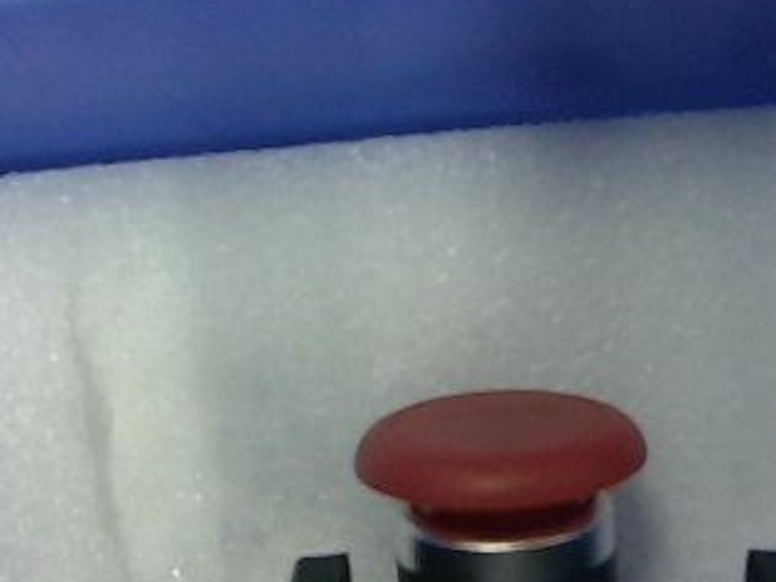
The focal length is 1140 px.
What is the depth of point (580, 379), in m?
0.174
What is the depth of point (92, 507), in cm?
17.3
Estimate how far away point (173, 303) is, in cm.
17.3
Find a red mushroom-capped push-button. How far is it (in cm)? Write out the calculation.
Position in the image: (497, 462)
Endpoints: (354, 466), (642, 466)
Apparent size = 642 - 354 = 288 px
True size ~ 3.7 cm
Distance = focal length * true size / apparent size = 1140 * 3.7 / 288 = 14.6 cm
